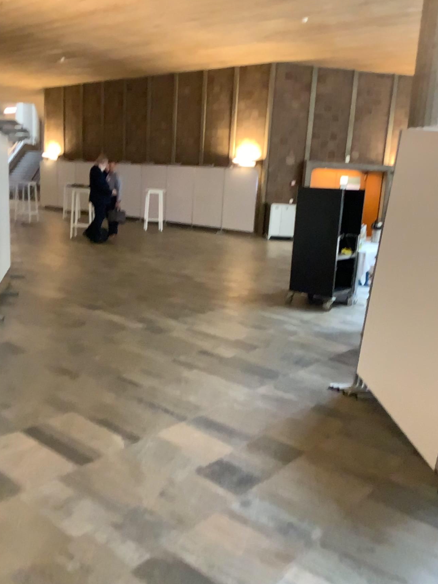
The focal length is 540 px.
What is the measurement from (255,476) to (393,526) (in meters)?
0.72

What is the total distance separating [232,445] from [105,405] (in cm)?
96

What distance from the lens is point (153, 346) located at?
4.83 m

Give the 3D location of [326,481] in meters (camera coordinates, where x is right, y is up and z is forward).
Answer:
(0.57, -1.00, 2.83)

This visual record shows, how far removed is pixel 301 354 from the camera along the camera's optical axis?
4911 millimetres

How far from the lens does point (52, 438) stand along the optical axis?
3107mm

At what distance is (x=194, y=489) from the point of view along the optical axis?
2694 mm

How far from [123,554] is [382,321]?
233 cm

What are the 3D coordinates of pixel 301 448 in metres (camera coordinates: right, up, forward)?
(0.49, -0.92, 3.18)

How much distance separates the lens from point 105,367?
4297mm

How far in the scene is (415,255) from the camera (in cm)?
328

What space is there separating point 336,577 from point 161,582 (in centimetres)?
69

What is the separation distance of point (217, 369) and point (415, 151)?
221cm

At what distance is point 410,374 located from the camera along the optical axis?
326cm

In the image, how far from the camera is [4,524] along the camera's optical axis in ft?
7.62

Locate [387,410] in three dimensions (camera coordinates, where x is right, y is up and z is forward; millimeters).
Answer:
(1121, -786, 3579)

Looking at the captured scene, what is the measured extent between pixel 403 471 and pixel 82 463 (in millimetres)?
1746

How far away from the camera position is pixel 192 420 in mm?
3466
